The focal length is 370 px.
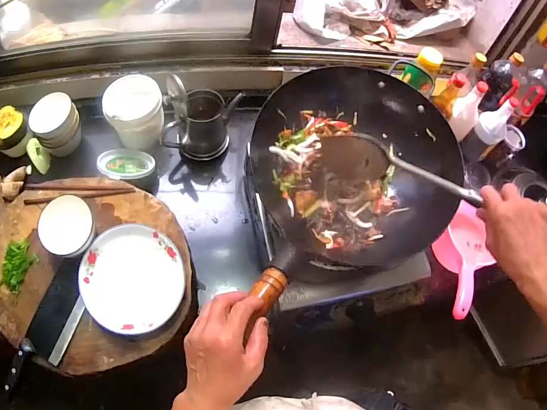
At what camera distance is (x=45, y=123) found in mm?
623

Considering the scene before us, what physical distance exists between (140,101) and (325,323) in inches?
21.00

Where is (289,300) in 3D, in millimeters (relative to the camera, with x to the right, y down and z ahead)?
(23, 151, 568)

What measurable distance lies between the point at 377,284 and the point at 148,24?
819mm

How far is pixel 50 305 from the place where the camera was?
0.52 metres

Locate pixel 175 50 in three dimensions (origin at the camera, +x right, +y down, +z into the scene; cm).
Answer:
(-21.9, -32.6, 72.1)

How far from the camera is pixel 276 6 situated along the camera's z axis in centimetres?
65.3

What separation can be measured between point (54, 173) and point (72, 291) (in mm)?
475

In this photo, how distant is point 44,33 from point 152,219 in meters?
0.59

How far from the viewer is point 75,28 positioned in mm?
735

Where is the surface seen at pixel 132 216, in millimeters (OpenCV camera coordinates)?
(-250, 24, 616)

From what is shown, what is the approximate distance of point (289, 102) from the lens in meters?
0.61

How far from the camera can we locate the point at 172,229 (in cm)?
61.3

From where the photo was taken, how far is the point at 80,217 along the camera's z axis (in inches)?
21.41

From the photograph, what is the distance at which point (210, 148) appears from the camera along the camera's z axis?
2.445 feet

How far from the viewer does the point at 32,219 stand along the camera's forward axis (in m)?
0.58
